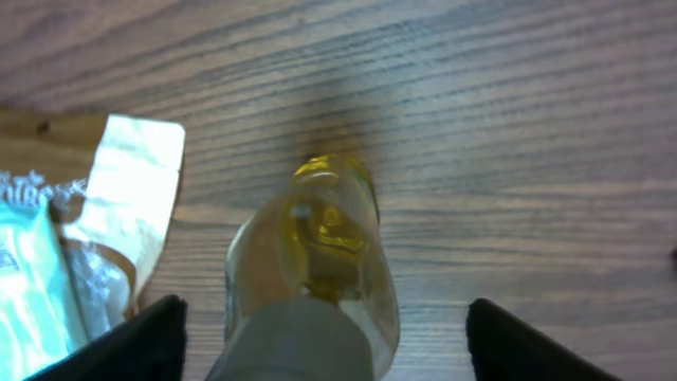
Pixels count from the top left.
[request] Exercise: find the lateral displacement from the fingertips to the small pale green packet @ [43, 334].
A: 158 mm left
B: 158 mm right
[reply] A
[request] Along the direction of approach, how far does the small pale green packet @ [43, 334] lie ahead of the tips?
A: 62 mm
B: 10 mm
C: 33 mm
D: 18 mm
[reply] A
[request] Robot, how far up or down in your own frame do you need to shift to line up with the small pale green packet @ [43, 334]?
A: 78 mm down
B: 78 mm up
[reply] A
